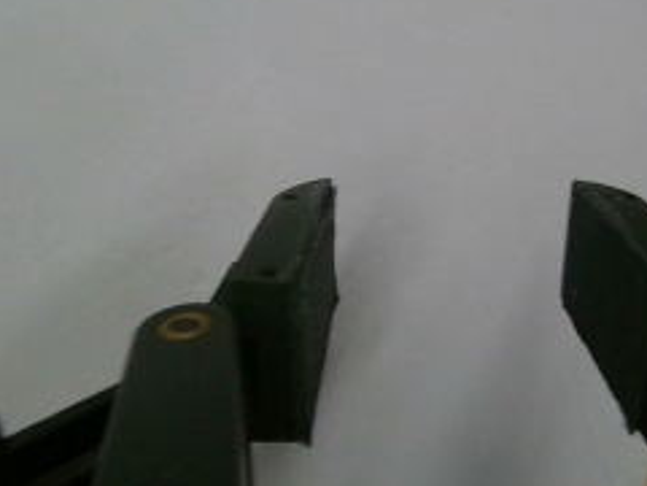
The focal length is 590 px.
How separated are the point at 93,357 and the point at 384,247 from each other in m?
0.07

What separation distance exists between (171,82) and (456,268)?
0.09 m

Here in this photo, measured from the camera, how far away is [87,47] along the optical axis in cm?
15.3

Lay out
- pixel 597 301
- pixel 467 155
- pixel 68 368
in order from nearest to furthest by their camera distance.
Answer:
pixel 597 301 → pixel 68 368 → pixel 467 155

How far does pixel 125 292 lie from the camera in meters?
0.14

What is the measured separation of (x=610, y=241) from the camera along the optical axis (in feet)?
0.28

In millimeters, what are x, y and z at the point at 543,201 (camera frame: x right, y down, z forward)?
(62, -12, 157)

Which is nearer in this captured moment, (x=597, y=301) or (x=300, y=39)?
(x=597, y=301)

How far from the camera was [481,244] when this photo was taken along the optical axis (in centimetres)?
15.2

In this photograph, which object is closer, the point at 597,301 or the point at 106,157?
the point at 597,301

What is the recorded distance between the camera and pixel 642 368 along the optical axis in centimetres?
7.6

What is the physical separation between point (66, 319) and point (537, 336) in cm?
11.3

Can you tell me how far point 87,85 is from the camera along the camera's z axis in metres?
0.15

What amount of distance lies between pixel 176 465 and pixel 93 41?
130 millimetres

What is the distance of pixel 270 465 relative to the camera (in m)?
0.13

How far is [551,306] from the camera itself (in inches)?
5.89

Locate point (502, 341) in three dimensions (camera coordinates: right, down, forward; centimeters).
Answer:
(4.6, 2.5, 14.6)

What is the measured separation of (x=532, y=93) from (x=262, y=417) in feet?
0.43

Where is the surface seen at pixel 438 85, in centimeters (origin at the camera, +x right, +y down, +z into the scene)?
(3.3, -4.5, 16.3)

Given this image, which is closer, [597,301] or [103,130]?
[597,301]

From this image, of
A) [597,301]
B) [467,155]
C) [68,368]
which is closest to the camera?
[597,301]

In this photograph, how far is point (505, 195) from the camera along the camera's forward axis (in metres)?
0.16
